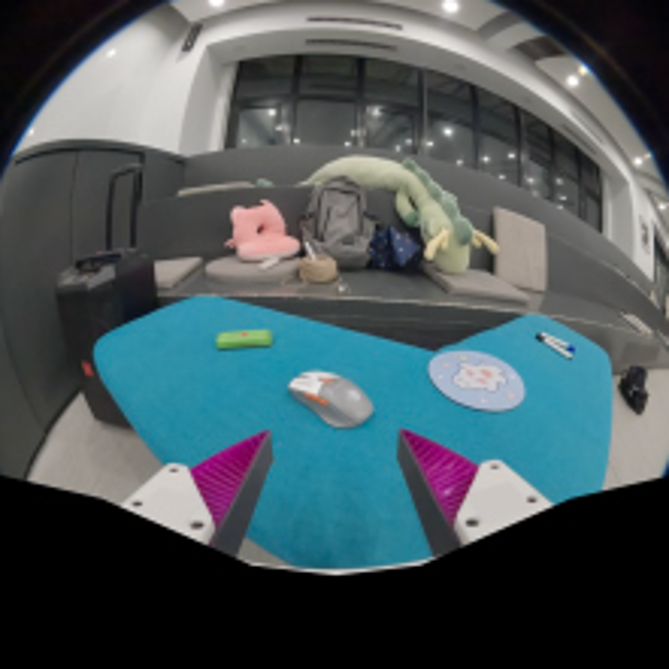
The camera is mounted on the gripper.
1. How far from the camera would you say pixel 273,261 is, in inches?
40.5 in.
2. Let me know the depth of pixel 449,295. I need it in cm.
94.8 cm.
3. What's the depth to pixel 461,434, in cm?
31.5 cm.
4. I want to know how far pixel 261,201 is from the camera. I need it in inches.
46.7 in.
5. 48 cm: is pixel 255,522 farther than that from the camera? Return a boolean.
False
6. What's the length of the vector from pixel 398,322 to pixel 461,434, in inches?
22.7 in.
